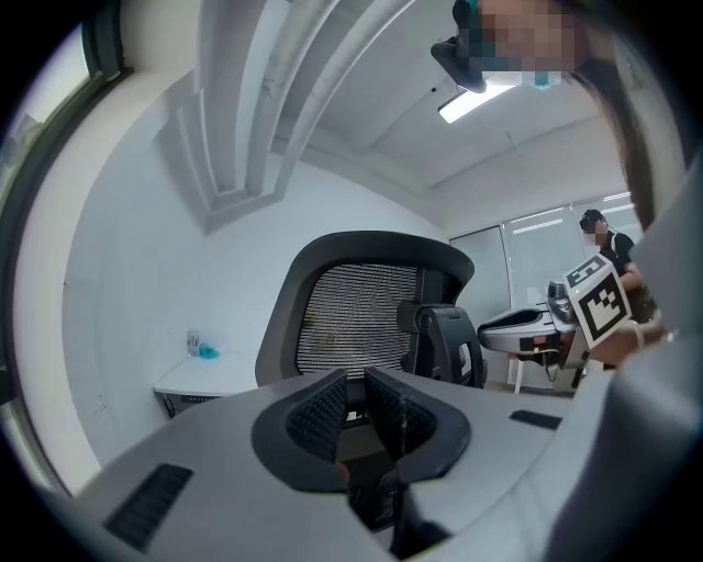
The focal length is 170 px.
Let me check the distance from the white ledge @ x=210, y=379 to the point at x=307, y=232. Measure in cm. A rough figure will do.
The direct distance between the white ledge @ x=210, y=379 and the point at x=307, y=232 works out to 130 centimetres.
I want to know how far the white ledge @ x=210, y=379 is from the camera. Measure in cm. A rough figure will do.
Relative to the camera, the white ledge @ x=210, y=379 sits at a depth of 77 centimetres.
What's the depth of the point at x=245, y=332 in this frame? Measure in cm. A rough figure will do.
The distance from the camera to the point at x=245, y=332 is 102 centimetres.
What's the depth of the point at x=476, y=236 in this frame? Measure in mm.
In this image, the depth of the point at x=476, y=236 is roughly 2175 millimetres.
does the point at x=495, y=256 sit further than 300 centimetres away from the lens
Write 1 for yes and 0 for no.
0
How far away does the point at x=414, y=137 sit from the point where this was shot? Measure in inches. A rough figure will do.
The distance from the camera to the point at x=414, y=137 is 66 inches.
